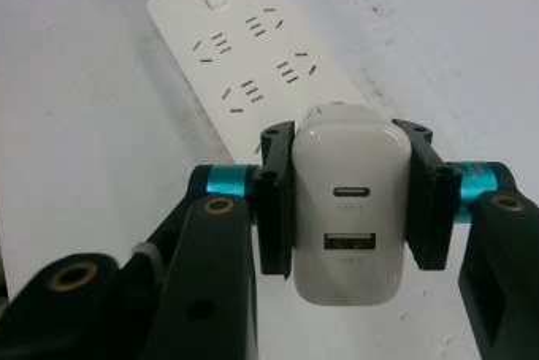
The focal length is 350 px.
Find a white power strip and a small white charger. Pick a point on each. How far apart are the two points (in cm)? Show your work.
White power strip: pixel (262, 70), depth ≈ 21.6 cm
Small white charger: pixel (351, 149), depth ≈ 9.2 cm
Offset in the image plane ≈ 7.1 cm
Depth offset = 21.6 - 9.2 = 12.4 cm
Straight-line distance = √(offset in the image plane² + depth offset²) = √(7.1² + 12.4²) = 14.3 cm
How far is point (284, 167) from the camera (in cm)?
8.7
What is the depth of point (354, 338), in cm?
19.3
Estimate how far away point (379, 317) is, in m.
0.20
